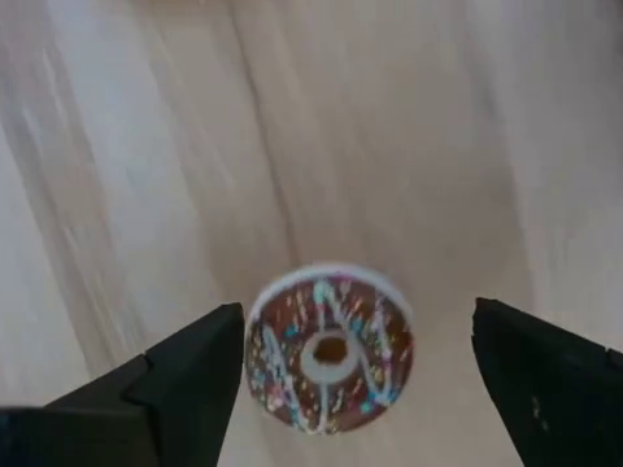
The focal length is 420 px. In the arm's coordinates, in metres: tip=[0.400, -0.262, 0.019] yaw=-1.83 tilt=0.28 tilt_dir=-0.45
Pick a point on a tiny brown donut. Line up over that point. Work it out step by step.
Tiny brown donut: pixel (329, 358)
Spot straight below the gripper: (354, 309)
Gap right in the image ≈ -0.006 m
Gap up in the image ≈ -0.015 m
Image right, in the arm's axes = (cos(yaw), sin(yaw)) = (cos(-1.83), sin(-1.83)) = (-0.256, -0.967)
Image up, in the arm's axes = (-sin(yaw), cos(yaw)) = (0.967, -0.256)
Move = gap right × image right + gap up × image up = -0.006 × (-0.256, -0.967) + (-0.015) × (0.967, -0.256) = (-0.013, 0.010) m
New position = tip + move = (0.400, -0.262) + (-0.013, 0.010) = (0.387, -0.252) m
Length of the move = √((-0.013)² + 0.010²) = 0.016 m
Lined up already (within 0.02 m)? 0.016 < 0.02, so yes
